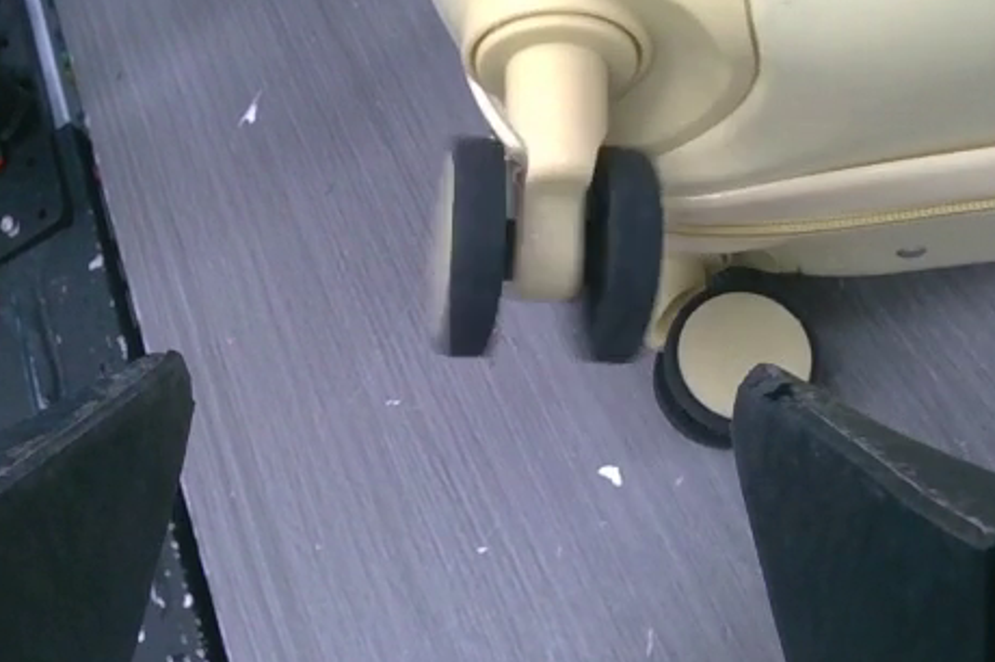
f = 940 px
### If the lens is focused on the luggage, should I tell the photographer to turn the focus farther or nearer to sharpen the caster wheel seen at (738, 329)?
Farther.

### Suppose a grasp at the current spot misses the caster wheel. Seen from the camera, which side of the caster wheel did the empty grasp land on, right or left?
Left.

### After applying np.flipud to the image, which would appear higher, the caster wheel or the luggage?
The caster wheel.

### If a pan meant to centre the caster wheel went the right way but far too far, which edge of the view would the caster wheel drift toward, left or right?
Left.

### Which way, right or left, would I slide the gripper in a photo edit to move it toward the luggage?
Right.

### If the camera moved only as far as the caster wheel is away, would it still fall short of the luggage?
No.

